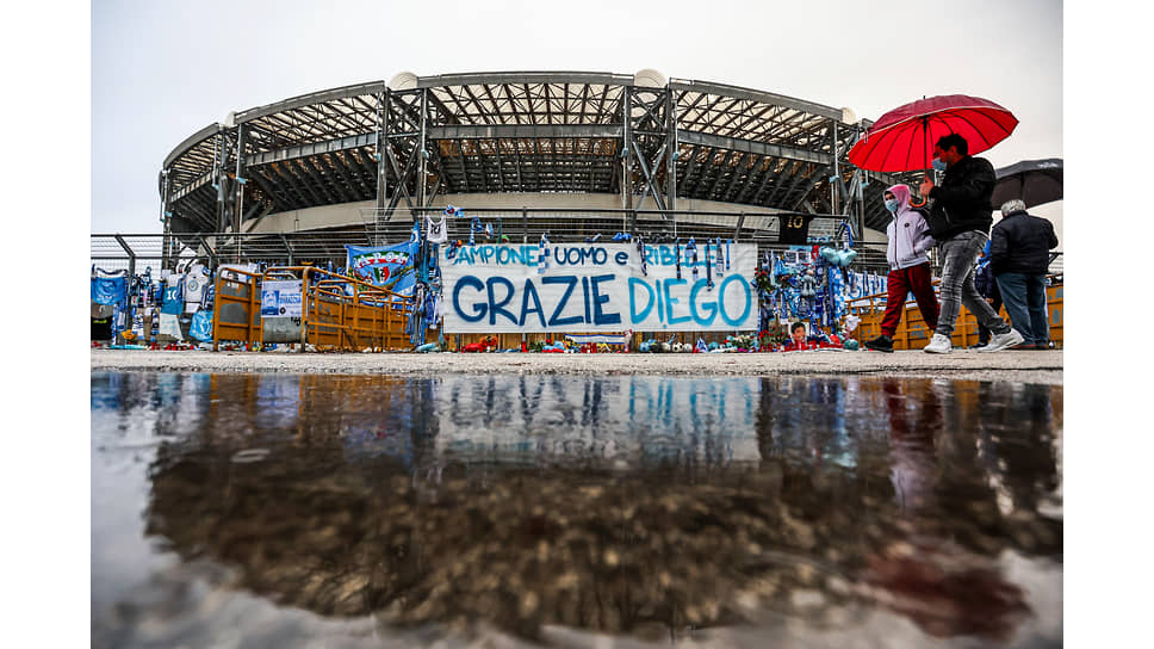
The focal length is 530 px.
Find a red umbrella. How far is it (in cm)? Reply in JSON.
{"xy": [926, 128], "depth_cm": 430.3}
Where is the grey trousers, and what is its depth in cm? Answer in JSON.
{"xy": [963, 285], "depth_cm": 409.0}
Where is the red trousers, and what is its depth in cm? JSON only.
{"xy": [900, 292], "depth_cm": 460.0}
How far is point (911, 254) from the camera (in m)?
4.352
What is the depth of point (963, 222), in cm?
393.0
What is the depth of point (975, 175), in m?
3.861
